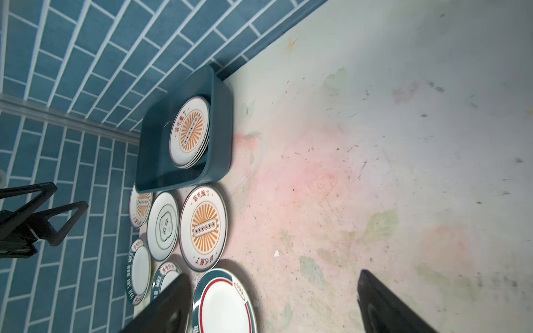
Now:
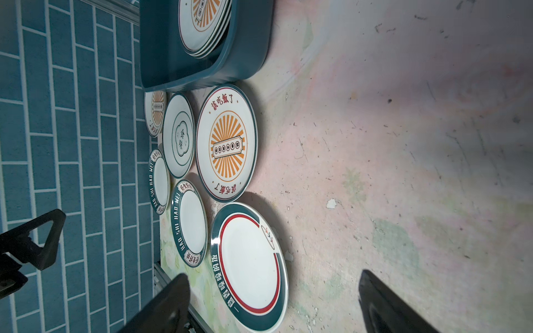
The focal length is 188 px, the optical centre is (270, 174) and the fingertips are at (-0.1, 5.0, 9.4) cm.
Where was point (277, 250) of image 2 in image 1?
[247, 300]
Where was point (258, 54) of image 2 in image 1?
[225, 166]
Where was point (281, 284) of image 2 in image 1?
[252, 329]
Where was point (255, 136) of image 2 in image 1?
[225, 216]
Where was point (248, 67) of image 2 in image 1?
[218, 175]
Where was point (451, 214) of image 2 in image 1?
[329, 244]
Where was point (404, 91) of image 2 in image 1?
[298, 185]
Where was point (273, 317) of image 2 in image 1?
out of view
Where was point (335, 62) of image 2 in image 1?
[266, 171]
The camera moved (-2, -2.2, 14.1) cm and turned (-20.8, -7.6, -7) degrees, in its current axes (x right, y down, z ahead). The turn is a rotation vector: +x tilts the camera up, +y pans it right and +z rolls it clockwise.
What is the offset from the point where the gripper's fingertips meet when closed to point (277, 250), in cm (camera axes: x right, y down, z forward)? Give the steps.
Same point in image 1: (247, 300)
Lens distortion: small, but non-square pixels can throw off triangulation
Estimated depth ≈ 24.3 cm
Right of the camera ≈ 0.9 cm
Down from the camera ≈ 9.2 cm
From the fingertips = (right, down, depth) − fingertips = (0.9, 9.2, 24.3) − (-0.1, 5.0, 9.4) = (1.0, 4.2, 14.9) cm
Would closing now pinch that exact spot? no
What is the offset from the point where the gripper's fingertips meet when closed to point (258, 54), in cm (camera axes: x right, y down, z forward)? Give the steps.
Same point in image 1: (225, 166)
Lens distortion: small, but non-square pixels can throw off triangulation
Estimated depth ≈ 24.1 cm
Right of the camera ≈ -1.6 cm
Down from the camera ≈ -14.4 cm
From the fingertips = (right, down, depth) − fingertips = (-1.6, -14.4, 24.1) − (-0.1, 5.0, 9.4) = (-1.5, -19.4, 14.7) cm
Would closing now pinch that exact spot? no
